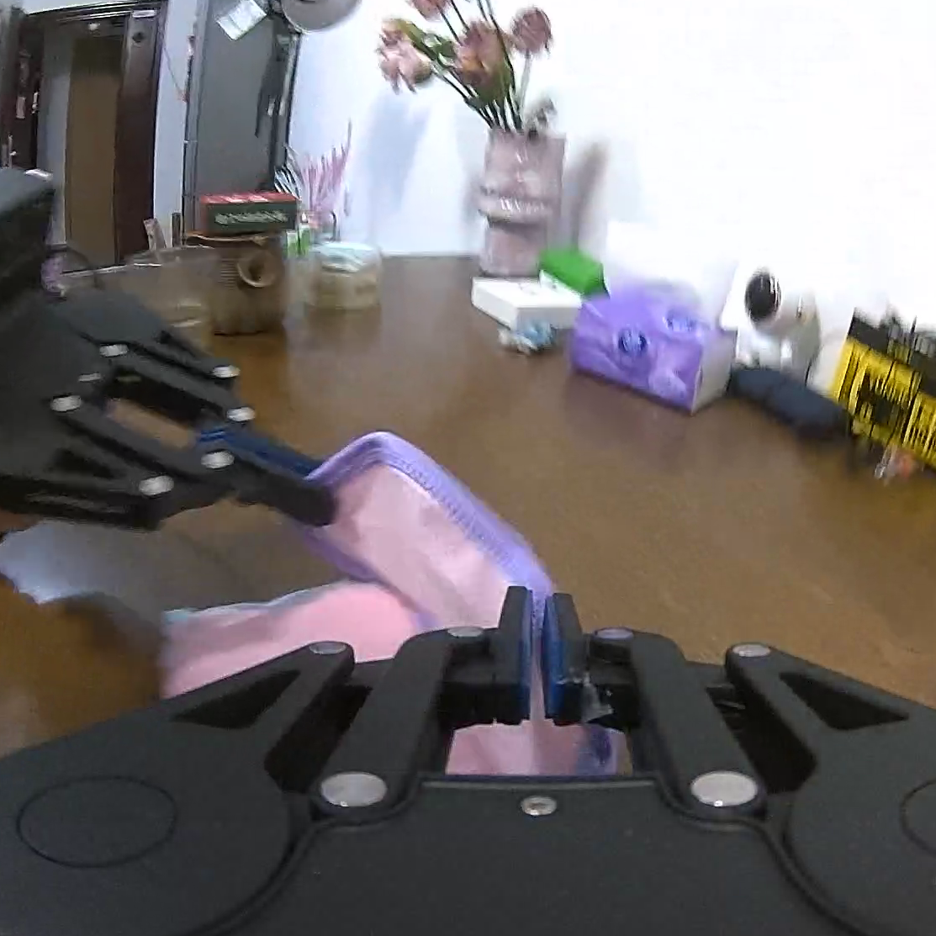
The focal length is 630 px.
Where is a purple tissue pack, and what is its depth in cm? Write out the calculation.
Position in the image: (647, 342)
Opposite edges: (578, 317), (729, 373)
Apparent size = √((729 − 578)² + (373 − 317)²) = 161 px
True size ≈ 15.8 cm
Depth = focal length × true size / apparent size = 630 × 15.8 / 161 = 61.8 cm
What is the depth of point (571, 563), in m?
0.345
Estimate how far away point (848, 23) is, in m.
0.528
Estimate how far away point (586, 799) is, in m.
0.055
